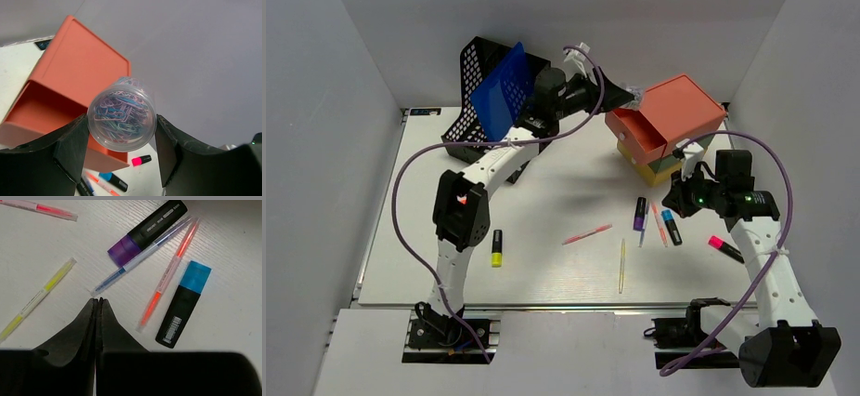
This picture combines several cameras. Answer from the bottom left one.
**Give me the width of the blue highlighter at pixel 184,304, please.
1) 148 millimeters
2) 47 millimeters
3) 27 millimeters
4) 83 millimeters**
3) 27 millimeters

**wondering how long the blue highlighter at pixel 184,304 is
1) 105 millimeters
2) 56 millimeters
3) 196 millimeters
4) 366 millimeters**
1) 105 millimeters

